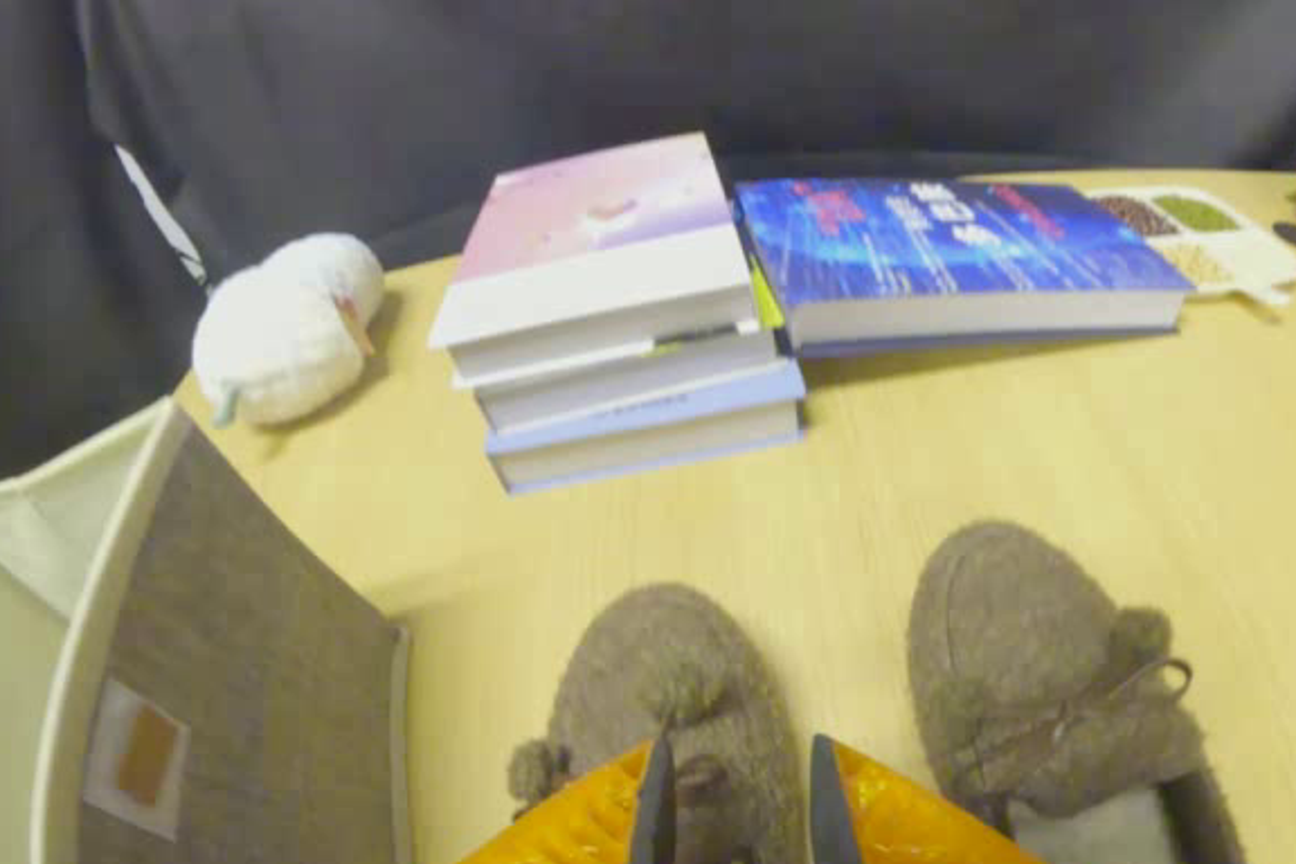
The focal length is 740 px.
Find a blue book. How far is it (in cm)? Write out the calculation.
Location: (736, 417)
Edges: (495, 470), (802, 396)
Span in the image = √((802 - 495)² + (470 - 396)²) = 316 px
Physical span ≈ 17.3 cm
Depth = focal length × physical span / span in the image = 740 × 17.3 / 316 = 40.5 cm
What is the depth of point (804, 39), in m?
0.612
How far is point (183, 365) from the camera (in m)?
0.669
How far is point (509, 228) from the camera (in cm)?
42.9
